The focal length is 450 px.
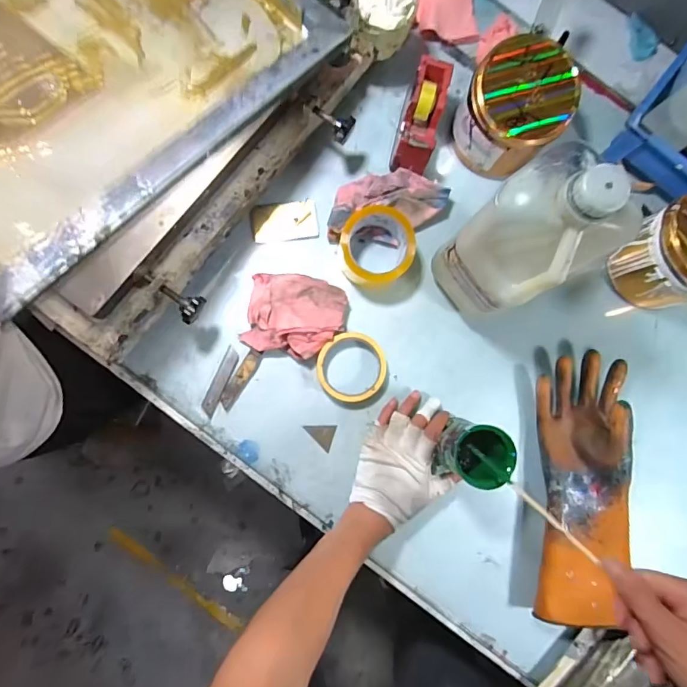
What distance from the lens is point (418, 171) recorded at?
645mm

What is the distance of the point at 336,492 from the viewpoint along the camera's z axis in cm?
62.3

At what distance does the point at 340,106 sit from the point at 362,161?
0.285ft

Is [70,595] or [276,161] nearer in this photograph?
[276,161]

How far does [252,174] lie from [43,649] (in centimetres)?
151.0

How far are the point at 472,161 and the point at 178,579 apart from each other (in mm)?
1347

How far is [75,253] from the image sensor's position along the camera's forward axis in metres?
0.376

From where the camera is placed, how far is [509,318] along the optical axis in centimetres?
64.6

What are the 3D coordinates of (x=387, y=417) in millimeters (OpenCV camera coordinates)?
(61, 102, 620)

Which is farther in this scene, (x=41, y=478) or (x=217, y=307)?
(x=41, y=478)

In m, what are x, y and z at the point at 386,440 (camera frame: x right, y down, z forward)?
(0.057, 0.129, 0.600)

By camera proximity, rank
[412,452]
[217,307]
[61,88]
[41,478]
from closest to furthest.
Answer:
[61,88] < [412,452] < [217,307] < [41,478]

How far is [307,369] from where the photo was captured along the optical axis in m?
0.631

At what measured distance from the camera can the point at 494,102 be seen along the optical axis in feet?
1.890

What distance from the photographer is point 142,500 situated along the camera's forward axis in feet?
4.400

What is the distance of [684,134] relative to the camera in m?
0.623

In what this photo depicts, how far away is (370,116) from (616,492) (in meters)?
0.623

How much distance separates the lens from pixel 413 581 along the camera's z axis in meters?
0.627

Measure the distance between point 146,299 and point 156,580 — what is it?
3.683 ft

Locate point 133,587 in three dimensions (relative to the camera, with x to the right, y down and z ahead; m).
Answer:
(-0.623, 0.724, 1.341)

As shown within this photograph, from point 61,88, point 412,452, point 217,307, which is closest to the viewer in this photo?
point 61,88

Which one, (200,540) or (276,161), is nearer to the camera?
(276,161)

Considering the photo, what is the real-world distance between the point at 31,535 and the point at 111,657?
1.394 ft
